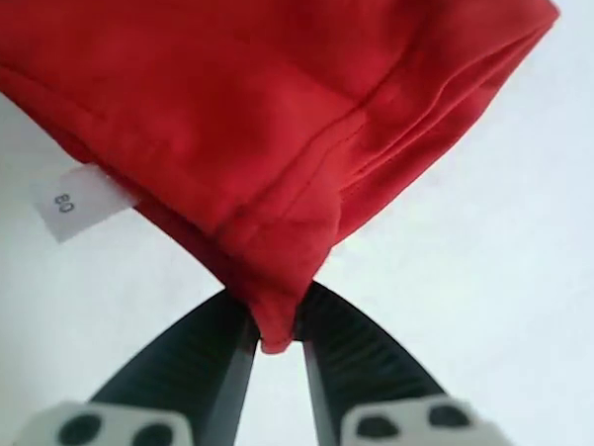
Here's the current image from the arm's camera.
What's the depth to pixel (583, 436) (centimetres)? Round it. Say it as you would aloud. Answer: Twenty-four centimetres
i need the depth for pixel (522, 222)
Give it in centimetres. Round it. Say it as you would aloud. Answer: Twenty centimetres
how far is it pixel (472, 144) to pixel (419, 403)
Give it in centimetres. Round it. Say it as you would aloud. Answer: Thirteen centimetres
